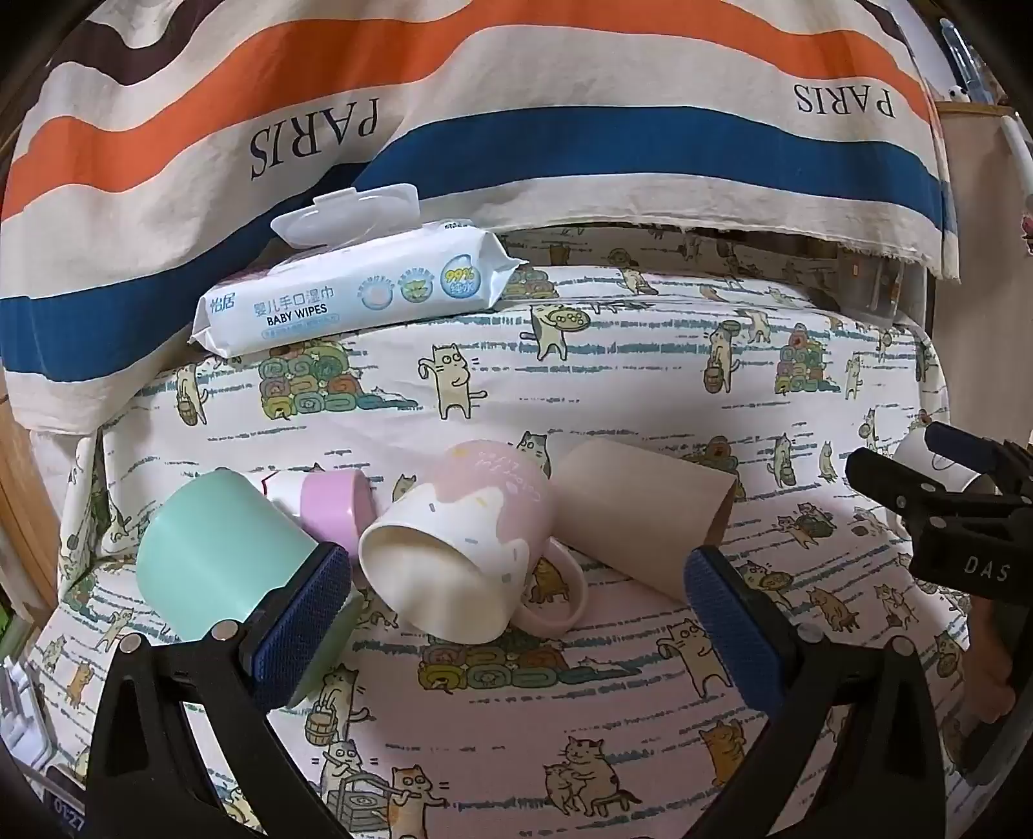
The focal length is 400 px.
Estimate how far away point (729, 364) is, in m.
0.267
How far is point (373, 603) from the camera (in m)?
0.214
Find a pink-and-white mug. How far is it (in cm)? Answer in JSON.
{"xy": [453, 554], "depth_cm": 15.7}
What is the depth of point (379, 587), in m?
0.193
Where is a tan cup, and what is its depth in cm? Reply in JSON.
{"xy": [633, 508], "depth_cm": 20.8}
